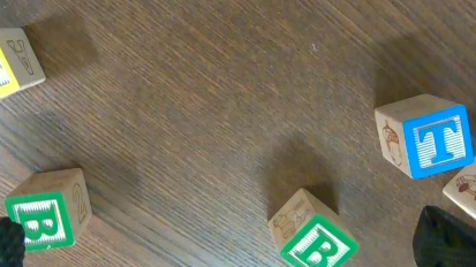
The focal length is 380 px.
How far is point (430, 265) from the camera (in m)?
0.081
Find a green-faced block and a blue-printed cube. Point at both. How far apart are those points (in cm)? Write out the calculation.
Green-faced block: at (47, 205), depth ≈ 18.2 cm
Blue-printed cube: at (423, 130), depth ≈ 17.5 cm
Difference across the image ≈ 18.3 cm
Depth difference = 18.2 − 17.5 = 0.7 cm
Distance = √(difference across the image² + depth difference²) = √(18.3² + 0.7²) = 18.3 cm
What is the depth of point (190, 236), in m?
0.220
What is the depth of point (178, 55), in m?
0.199
